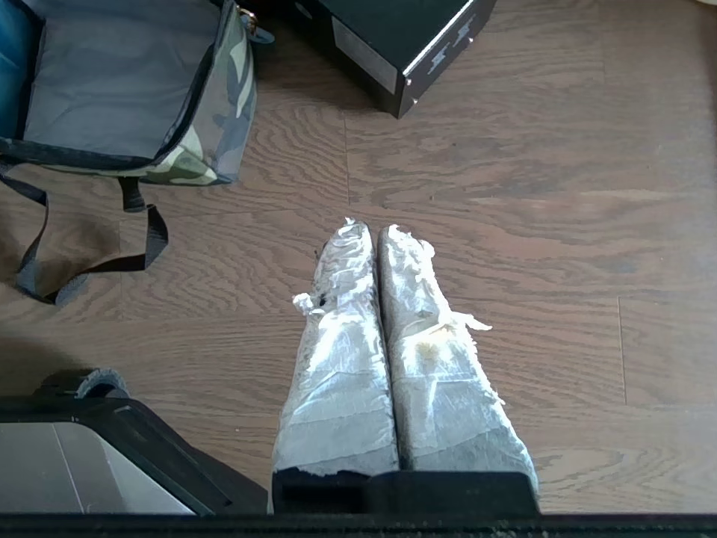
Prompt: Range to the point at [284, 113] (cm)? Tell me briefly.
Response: It's roughly 60.2 cm from the lens.

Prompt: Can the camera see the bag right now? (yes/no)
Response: yes

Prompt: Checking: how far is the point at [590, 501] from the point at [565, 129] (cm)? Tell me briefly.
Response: I'd say 44.0 cm.

